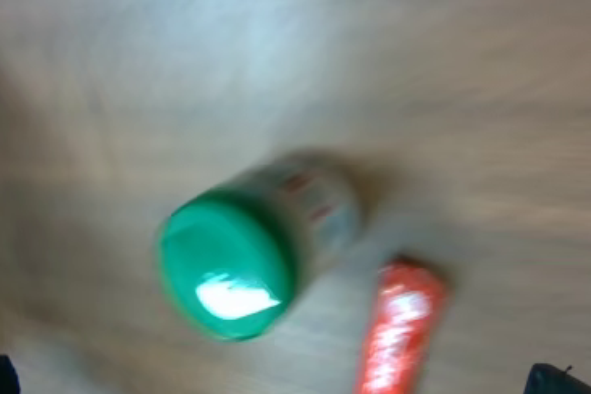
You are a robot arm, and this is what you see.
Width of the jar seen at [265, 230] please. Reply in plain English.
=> My estimate is 0.058 metres.
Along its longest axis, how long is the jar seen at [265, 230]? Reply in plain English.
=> About 0.108 metres, I think.
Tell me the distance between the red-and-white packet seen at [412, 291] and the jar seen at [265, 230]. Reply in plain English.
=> My estimate is 0.094 metres.
